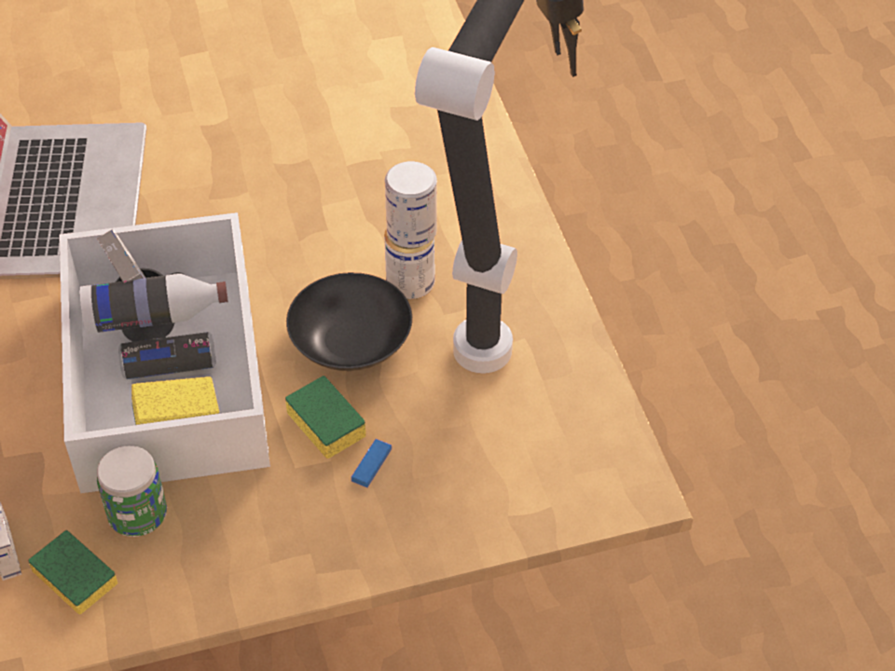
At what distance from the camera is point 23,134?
2.599m

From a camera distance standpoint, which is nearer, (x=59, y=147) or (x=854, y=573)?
(x=59, y=147)

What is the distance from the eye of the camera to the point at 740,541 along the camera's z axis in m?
2.970

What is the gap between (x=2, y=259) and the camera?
7.934ft

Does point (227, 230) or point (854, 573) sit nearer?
point (227, 230)

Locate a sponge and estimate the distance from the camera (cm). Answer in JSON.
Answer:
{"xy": [173, 400], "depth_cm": 214.9}

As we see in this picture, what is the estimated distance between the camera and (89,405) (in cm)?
224.7

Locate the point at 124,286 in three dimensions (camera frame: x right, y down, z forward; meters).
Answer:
(-0.452, -0.069, 2.204)

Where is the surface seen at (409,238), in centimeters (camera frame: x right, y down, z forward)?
(-5.5, -14.1, 227.9)

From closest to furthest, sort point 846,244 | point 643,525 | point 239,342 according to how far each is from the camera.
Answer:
point 643,525, point 239,342, point 846,244

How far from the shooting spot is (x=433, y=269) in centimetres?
236.2

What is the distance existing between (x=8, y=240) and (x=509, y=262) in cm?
82.1

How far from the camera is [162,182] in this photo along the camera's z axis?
8.349ft

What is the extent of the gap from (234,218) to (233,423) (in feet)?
1.216

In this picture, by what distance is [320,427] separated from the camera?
2182 mm

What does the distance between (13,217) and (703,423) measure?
1419mm

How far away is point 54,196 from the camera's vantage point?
2506 mm

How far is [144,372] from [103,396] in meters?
0.069
